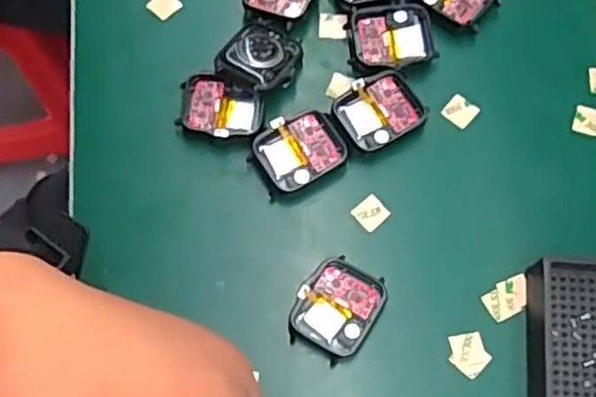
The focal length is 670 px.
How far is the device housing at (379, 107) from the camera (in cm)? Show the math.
Edges: (345, 138), (417, 98)
Physical span ≈ 4.4 cm
Span in the image = √((417 - 345)² + (138 - 98)²) = 82 px
Distance from the camera = focal length · physical span / span in the image = 670 · 4.4 / 82 = 36.0 cm
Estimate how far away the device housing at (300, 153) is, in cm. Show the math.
Edges: (260, 172), (337, 128)
Physical span ≈ 4.6 cm
Span in the image = √((337 - 260)² + (172 - 128)²) = 89 px
Distance from the camera = focal length · physical span / span in the image = 670 · 4.6 / 89 = 34.6 cm
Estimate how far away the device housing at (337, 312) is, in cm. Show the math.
Edges: (381, 281), (332, 365)
Physical span ≈ 4.8 cm
Span in the image = √((381 - 332)² + (365 - 281)²) = 97 px
Distance from the camera = focal length · physical span / span in the image = 670 · 4.8 / 97 = 33.2 cm
